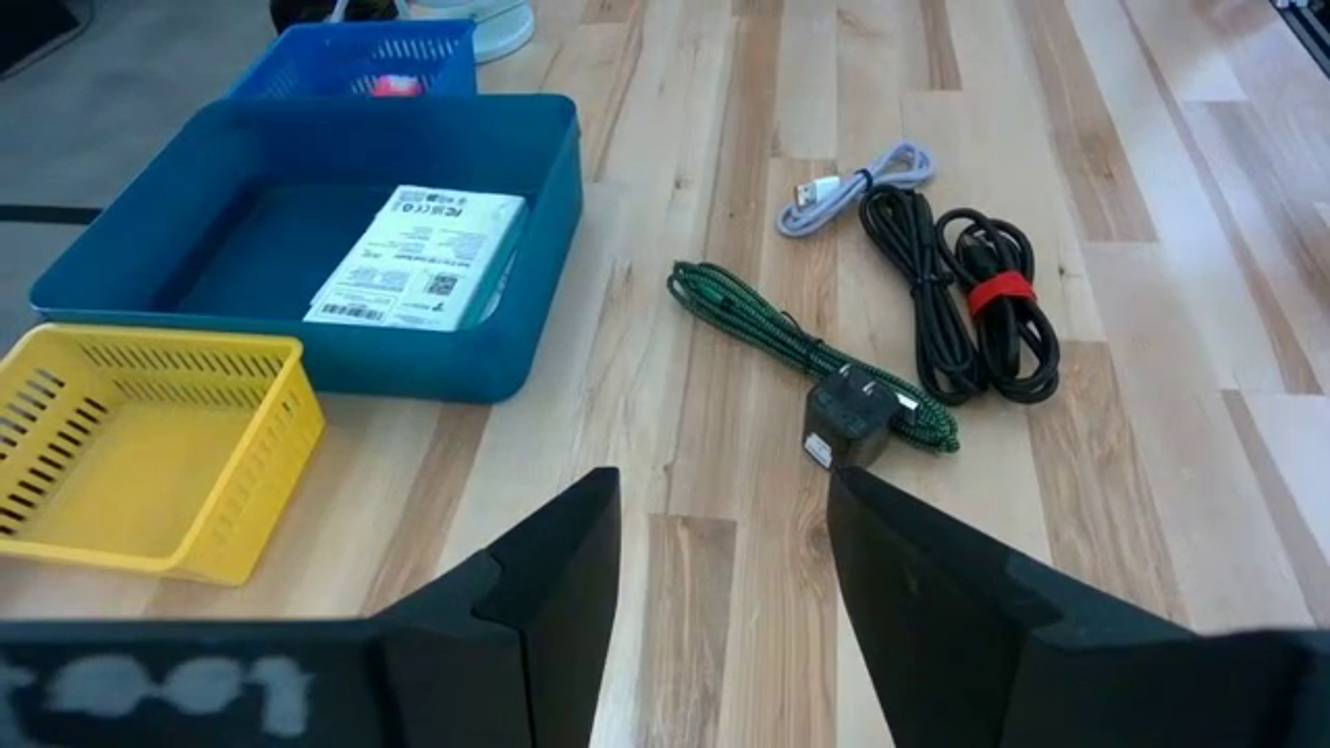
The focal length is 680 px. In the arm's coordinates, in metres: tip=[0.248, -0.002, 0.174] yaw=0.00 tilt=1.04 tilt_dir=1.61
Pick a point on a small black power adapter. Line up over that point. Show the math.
Small black power adapter: pixel (857, 406)
Where the gripper would land: (728, 744)
Gap right in the picture ≈ 0.061 m
Gap up in the picture ≈ 0.119 m
Picture right, in the arm's axes = (cos(yaw), sin(yaw)) = (cos(0.00), sin(0.00)) = (1.000, 0.000)
Picture up, in the arm's axes = (-sin(yaw), cos(yaw)) = (0.000, 1.000)
Move = gap right × picture right + gap up × picture up = 0.061 × (1.000, 0.000) + 0.119 × (0.000, 1.000) = (0.061, 0.119) m
Target = tip + move = (0.248, -0.002) + (0.061, 0.119) = (0.309, 0.117) m
Distance to move = √(0.061² + 0.119²) = 0.134 m
Lined up before the move (within 0.02 m)? 0.134 ≥ 0.02, so no
